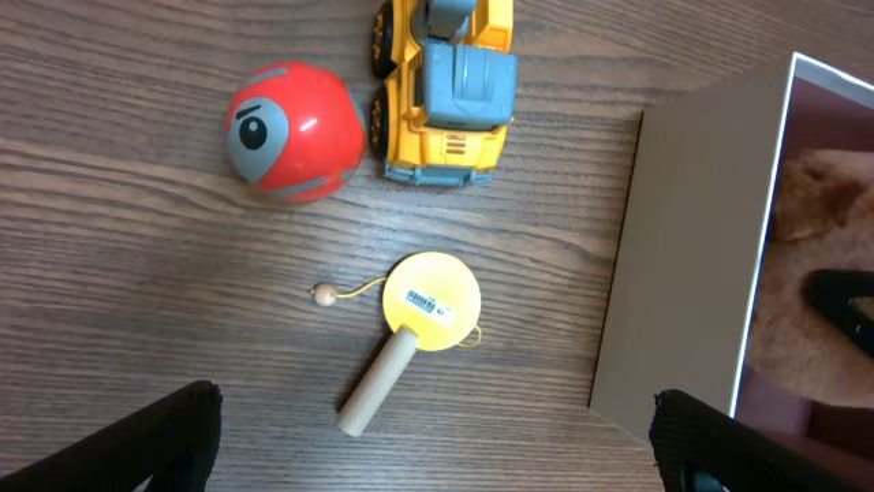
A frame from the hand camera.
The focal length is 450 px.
To reach the ball at (x=295, y=127), how far do I go left or right, up or down, forward or back in centimeters? A rough figure will do. Answer in a sentence.
Along the gripper's own axes, the ball at (x=295, y=127) is offset from the fingertips by 5 centimeters to the left, 4 centimeters up and 10 centimeters forward.

Would the brown plush at (x=811, y=234) remain out ahead of the end effector after it moves 6 centimeters forward?
yes

How far is the brown plush at (x=811, y=234) displaced sideways from the gripper fingers in centimeters? A rough figure will do. Answer in a sentence.
The lateral offset of the brown plush at (x=811, y=234) from the gripper fingertips is 18 centimeters to the right.

